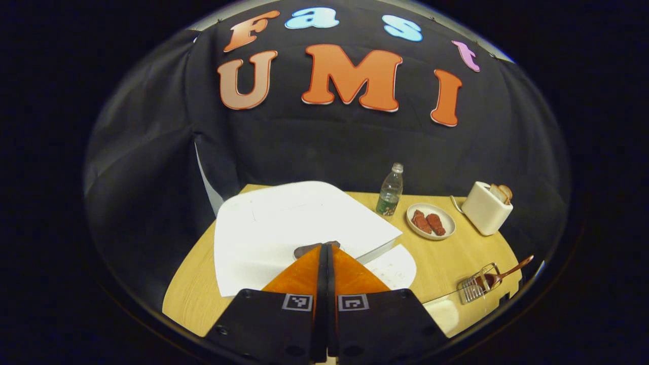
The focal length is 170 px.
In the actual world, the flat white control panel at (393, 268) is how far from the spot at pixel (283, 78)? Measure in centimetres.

69.1

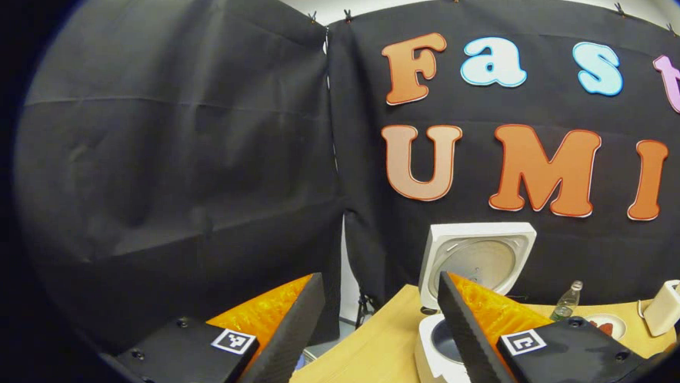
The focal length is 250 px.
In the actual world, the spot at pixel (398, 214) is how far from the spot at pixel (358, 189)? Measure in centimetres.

22.2

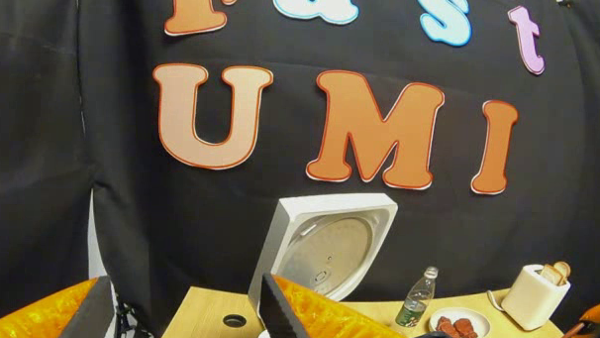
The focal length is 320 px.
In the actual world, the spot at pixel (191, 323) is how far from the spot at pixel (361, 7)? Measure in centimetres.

101.9

